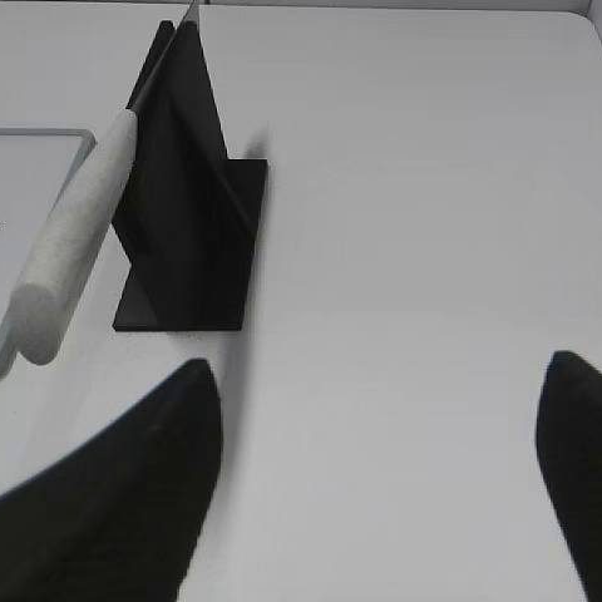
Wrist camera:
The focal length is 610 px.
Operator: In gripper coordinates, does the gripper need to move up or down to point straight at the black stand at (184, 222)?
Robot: down
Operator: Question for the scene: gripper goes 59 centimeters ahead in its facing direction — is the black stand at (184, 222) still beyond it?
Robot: no
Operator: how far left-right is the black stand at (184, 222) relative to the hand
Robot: left 110 millimeters
